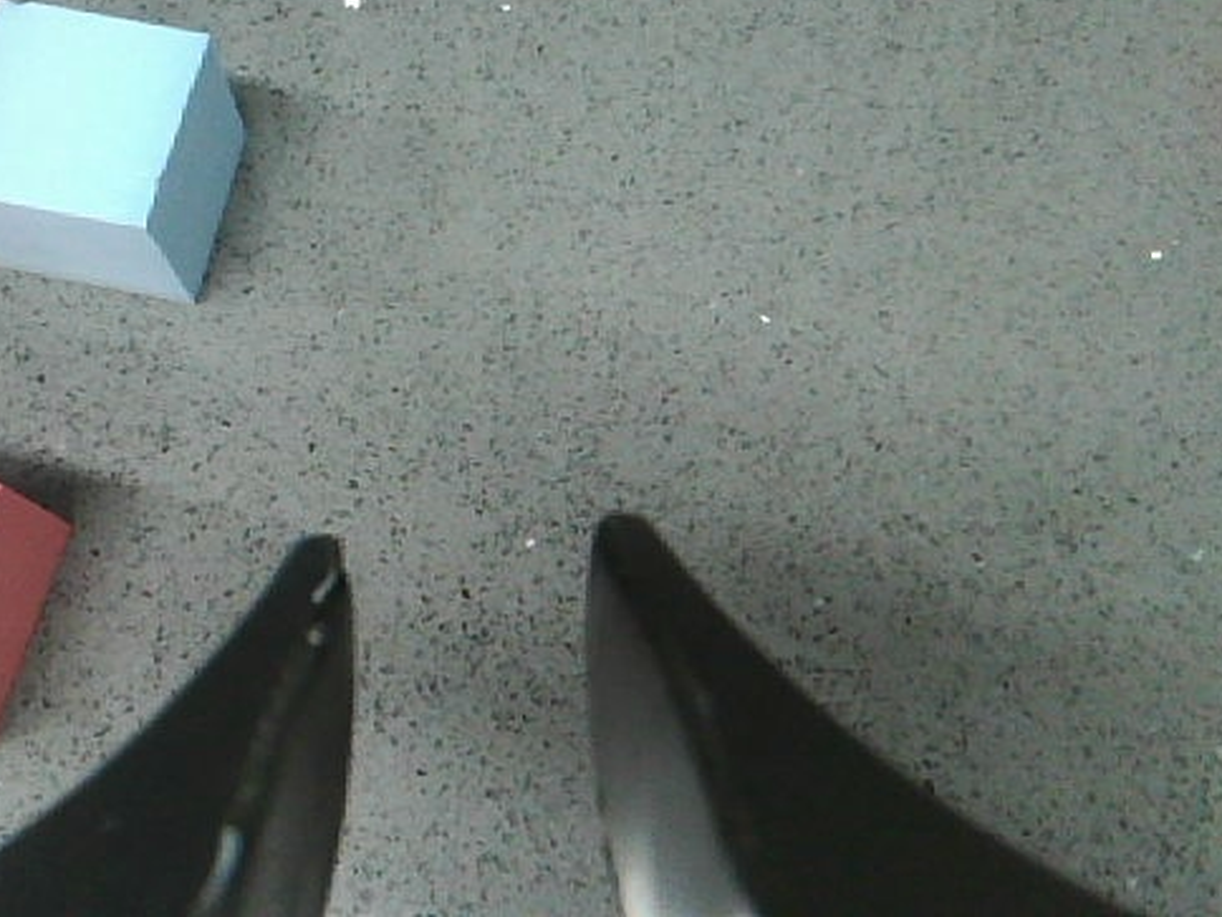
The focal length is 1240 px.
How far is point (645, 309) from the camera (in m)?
0.379
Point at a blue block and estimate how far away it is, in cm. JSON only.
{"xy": [92, 145], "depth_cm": 32.9}
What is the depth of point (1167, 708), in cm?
33.9
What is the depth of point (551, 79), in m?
0.407
